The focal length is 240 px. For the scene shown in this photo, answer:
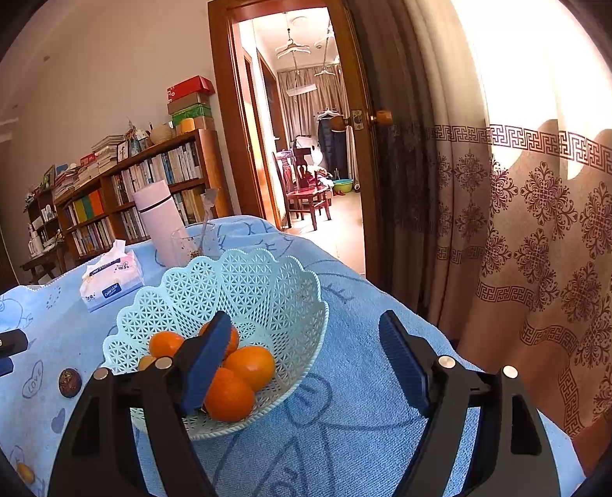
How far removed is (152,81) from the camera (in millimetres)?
1014

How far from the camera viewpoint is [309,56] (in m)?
3.218

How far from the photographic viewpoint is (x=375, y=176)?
66.2 centimetres

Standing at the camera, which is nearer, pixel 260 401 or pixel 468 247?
pixel 260 401

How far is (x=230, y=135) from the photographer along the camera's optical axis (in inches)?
48.78

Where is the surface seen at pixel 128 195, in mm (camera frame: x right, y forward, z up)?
(-1150, 1216, 350)

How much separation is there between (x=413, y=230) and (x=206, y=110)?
1.245 m

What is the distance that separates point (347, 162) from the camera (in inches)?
170.80

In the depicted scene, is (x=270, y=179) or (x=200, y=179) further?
(x=270, y=179)

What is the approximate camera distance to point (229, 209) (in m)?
1.353

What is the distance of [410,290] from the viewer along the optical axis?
3.476 ft

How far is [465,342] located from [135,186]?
1.814m

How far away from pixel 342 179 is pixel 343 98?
1.784 metres

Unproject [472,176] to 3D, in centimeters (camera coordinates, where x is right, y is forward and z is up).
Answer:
(50.7, 58.0, 22.0)

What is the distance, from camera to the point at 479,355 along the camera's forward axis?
1.823 feet

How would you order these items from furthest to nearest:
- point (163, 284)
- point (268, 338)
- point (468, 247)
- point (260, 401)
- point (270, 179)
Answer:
1. point (270, 179)
2. point (468, 247)
3. point (163, 284)
4. point (268, 338)
5. point (260, 401)

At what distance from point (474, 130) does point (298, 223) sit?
2.558m

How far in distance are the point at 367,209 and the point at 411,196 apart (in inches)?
14.12

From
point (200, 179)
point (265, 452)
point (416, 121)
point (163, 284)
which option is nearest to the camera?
point (265, 452)

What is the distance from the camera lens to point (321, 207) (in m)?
3.073

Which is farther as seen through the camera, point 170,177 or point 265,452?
point 170,177

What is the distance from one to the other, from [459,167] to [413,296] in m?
0.667

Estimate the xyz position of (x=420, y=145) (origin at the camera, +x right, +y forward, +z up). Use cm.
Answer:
(44.4, 79.5, 40.2)
